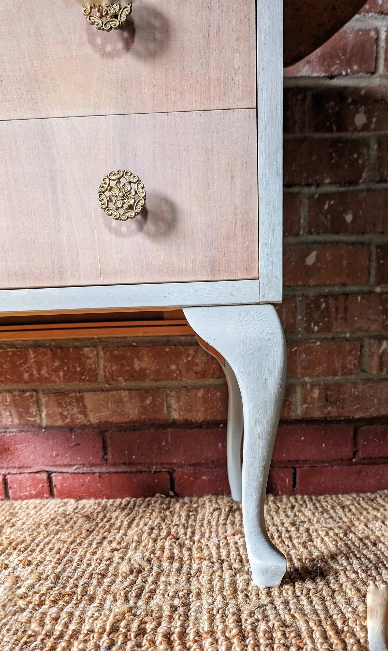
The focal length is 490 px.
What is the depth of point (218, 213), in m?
0.468
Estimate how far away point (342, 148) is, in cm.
78.6
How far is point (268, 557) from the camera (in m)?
0.520
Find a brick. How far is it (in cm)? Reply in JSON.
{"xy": [104, 407], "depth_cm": 83.5}
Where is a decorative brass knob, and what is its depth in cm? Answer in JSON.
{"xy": [122, 194], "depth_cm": 45.3}
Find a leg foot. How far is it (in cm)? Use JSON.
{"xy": [260, 410], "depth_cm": 50.2}
